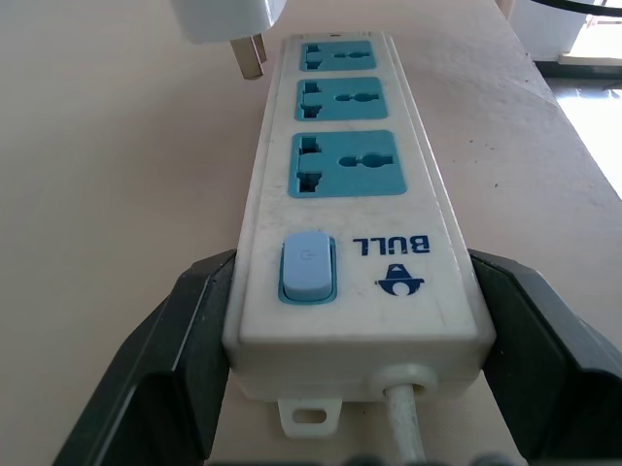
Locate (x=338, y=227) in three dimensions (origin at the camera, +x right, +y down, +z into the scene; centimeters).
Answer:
(0.7, -0.2, 9.8)

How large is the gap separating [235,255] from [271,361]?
0.028 metres

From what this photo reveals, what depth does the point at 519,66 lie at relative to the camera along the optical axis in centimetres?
21.6

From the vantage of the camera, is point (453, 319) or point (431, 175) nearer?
point (453, 319)

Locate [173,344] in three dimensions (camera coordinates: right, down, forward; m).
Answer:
(-0.023, 0.018, 0.063)

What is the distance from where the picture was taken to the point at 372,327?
78 mm

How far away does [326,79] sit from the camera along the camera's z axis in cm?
15.6

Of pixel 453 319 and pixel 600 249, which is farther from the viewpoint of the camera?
pixel 600 249

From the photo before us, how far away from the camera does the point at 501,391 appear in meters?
0.077

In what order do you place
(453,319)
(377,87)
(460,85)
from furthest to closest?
(460,85)
(377,87)
(453,319)

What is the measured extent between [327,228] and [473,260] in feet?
0.118

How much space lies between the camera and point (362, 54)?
6.83 inches

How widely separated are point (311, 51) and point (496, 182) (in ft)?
0.340

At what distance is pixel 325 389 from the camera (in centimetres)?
9.0

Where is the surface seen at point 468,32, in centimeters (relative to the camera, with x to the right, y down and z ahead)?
(10.2, -13.0, 24.4)

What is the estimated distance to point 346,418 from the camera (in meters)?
0.100

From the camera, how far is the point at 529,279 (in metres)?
0.075

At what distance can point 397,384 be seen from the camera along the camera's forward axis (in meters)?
0.084

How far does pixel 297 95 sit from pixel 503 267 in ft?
0.334

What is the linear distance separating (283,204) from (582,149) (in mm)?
148

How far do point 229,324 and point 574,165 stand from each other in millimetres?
162

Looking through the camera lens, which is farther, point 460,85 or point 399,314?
point 460,85

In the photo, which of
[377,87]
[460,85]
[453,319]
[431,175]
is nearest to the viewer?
[453,319]
